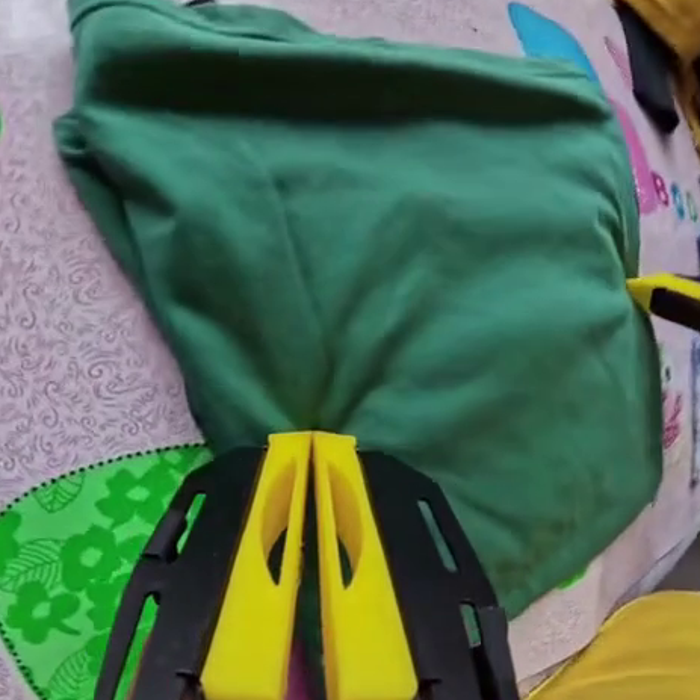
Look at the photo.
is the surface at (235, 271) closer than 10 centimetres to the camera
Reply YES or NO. NO
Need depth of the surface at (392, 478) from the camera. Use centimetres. About 10.4 centimetres.
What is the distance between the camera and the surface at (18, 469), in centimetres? The depth is 11.1 centimetres.
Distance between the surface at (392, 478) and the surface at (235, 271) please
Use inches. Looks like 3.4 inches.
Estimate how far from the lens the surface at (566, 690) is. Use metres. The camera is 0.234 metres from the surface at (566, 690).
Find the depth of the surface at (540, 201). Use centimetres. I'd say 22.2 centimetres.
